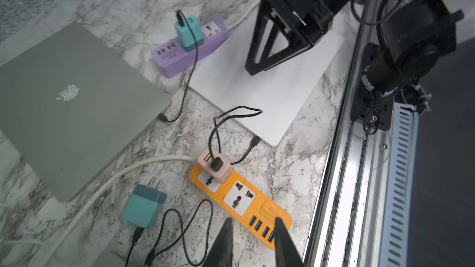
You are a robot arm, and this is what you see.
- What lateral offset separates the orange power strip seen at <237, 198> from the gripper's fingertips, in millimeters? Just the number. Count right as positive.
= -17
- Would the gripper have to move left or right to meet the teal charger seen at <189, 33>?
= left
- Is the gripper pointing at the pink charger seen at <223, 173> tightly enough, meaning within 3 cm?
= No.
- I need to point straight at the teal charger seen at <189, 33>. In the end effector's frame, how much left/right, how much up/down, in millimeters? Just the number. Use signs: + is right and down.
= (-108, -86)
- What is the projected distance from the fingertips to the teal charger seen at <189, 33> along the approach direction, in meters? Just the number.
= 0.291
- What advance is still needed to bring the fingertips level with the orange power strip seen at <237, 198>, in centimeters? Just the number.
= 11.3
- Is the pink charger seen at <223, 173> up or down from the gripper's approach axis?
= down
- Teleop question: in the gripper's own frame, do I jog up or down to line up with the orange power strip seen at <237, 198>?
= down
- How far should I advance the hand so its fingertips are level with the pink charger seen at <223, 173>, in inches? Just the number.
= 4.3
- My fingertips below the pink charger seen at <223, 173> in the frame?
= Yes.
